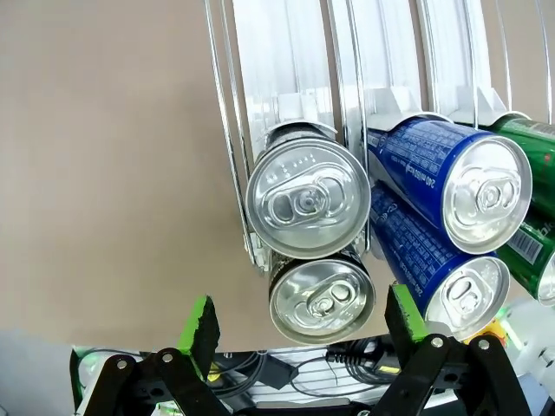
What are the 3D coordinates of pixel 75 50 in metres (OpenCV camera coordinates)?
(-0.182, -0.151, 0.202)

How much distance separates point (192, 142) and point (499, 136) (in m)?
0.214

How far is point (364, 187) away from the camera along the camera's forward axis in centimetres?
12.6

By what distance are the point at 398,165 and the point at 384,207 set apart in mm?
55

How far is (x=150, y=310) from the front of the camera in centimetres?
30.3

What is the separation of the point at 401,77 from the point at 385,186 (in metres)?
0.090

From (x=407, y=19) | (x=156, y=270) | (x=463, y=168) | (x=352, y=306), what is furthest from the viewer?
(x=156, y=270)

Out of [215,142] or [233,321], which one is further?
[233,321]

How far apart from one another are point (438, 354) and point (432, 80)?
0.712 feet

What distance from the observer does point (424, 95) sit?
0.224m

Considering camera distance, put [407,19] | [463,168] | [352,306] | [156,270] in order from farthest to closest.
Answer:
[156,270] → [407,19] → [352,306] → [463,168]

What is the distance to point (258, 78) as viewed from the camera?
0.217 m

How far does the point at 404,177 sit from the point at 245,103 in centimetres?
13.9

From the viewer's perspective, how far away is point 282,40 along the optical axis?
0.677 ft

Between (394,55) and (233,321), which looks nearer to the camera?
(394,55)

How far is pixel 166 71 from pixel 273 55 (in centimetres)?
8.5

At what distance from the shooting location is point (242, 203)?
25.8 cm

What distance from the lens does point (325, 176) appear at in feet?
0.401

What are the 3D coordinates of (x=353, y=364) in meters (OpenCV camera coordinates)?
(0.119, 0.240, 0.483)

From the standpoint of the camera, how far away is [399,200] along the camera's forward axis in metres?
0.203

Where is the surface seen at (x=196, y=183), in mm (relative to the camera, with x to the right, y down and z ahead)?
(-72, -33, 253)

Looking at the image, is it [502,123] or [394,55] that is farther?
[394,55]

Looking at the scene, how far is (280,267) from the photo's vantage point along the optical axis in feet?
0.504
